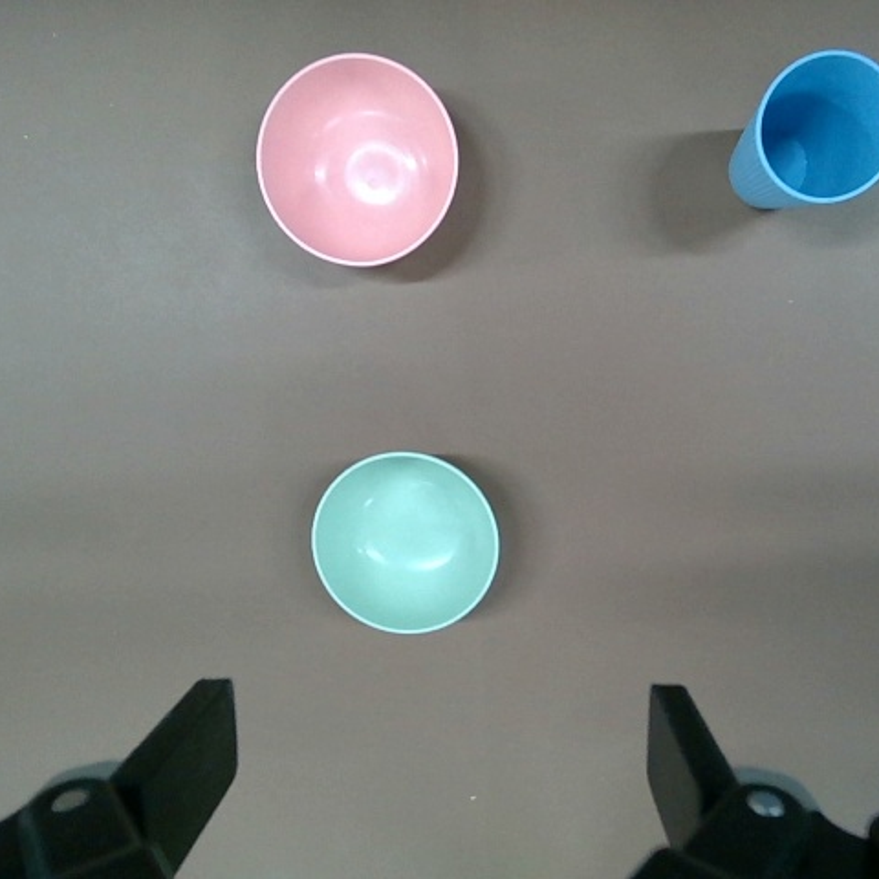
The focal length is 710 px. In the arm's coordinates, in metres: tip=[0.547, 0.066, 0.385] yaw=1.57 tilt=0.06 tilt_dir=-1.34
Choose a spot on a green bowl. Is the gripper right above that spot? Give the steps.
Green bowl: at (403, 526)
Going straight down, the gripper lands at: (506, 455)
Error right in the image: about -0.081 m
Error up in the image: about -0.054 m
Image right, in the arm's axes = (cos(yaw), sin(yaw)) = (cos(1.57), sin(1.57)) = (0.001, 1.000)
Image up, in the arm's axes = (-sin(yaw), cos(yaw)) = (-1.000, 0.001)
Move = error right * image right + error up * image up = -0.081 * (0.001, 1.000) + (-0.054) * (-1.000, 0.001) = (0.054, -0.081) m
New position = tip + move = (0.547, 0.066) + (0.054, -0.081) = (0.601, -0.015) m
Distance to move = sqrt(0.054^2 + (-0.081)^2) = 0.097 m
Lined up (within 0.02 m)? 0.097 >= 0.02, so no
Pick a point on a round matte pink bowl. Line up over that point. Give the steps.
Round matte pink bowl: at (358, 145)
Going straight down, the gripper lands at: (506, 455)
Error right in the image: about -0.103 m
Error up in the image: about 0.227 m
Image right, in the arm's axes = (cos(yaw), sin(yaw)) = (cos(1.57), sin(1.57)) = (0.001, 1.000)
Image up, in the arm's axes = (-sin(yaw), cos(yaw)) = (-1.000, 0.001)
Move = error right * image right + error up * image up = -0.103 * (0.001, 1.000) + 0.227 * (-1.000, 0.001) = (-0.227, -0.103) m
New position = tip + move = (0.547, 0.066) + (-0.227, -0.103) = (0.320, -0.037) m
Distance to move = sqrt((-0.227)^2 + (-0.103)^2) = 0.249 m
Lined up before the move (within 0.02 m)? 0.249 >= 0.02, so no
